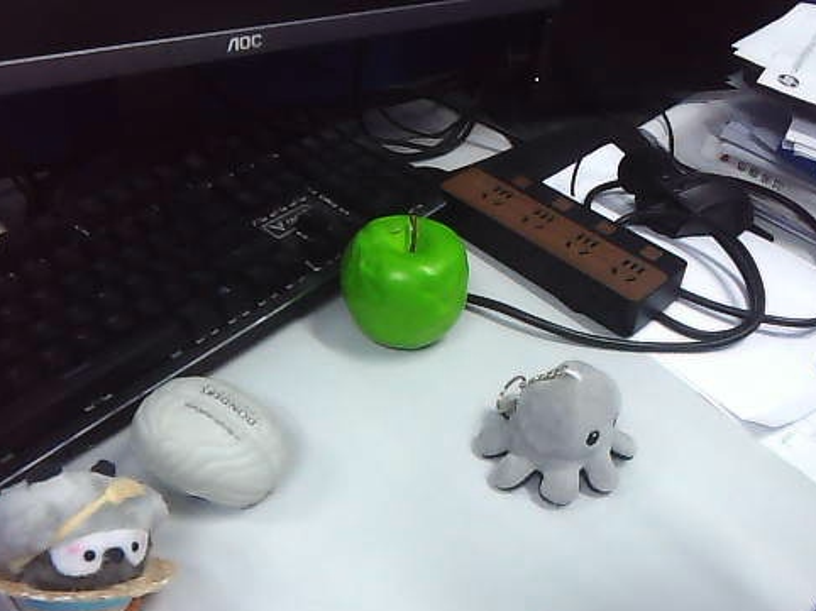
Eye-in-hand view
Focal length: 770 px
<question>If the apple seen at (405,275) were nudged slightly leftward in the image, would it get farther sideways from the octopus seen at (556,430)?</question>
<answer>yes</answer>
<question>Would the claim 'the apple seen at (405,275) sits to the left of the octopus seen at (556,430) from the camera's view' be a mistake?</question>
<answer>no</answer>
<question>Which of the apple seen at (405,275) or the octopus seen at (556,430) has the larger y coordinate if y increases downward in the image?</question>
<answer>the octopus</answer>
